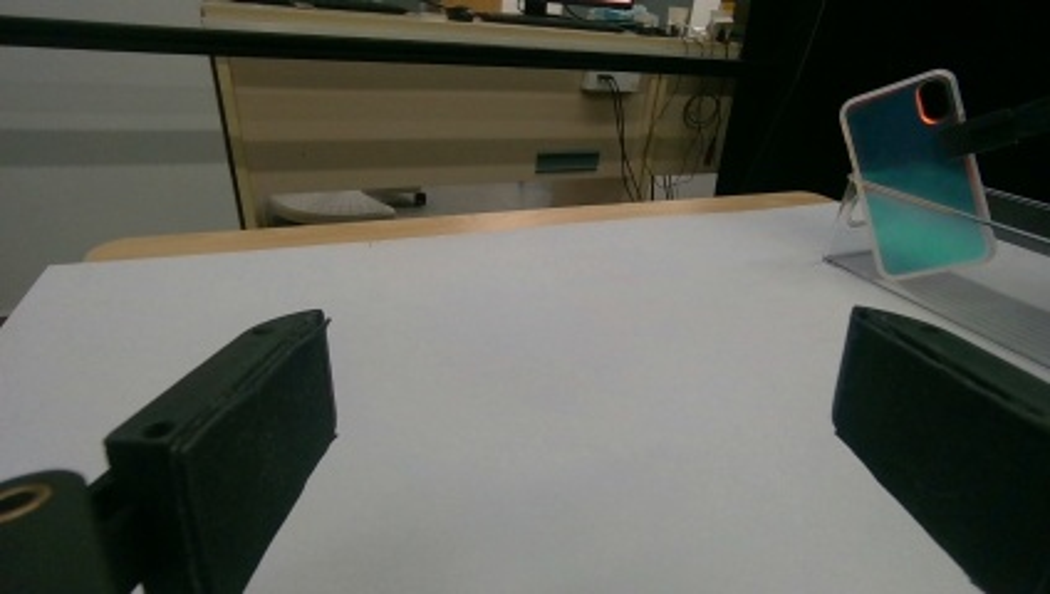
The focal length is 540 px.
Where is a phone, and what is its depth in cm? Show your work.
Location: (932, 236)
Edge pixels: (893, 85), (939, 270)
Apparent size = sqrt((939 - 893)^2 + (270 - 85)^2) = 191 px
Physical size: about 14.3 cm
Depth = focal length * physical size / apparent size = 540 * 14.3 / 191 = 40.4 cm
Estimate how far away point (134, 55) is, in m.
1.078
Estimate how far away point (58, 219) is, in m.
1.149
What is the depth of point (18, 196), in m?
1.105
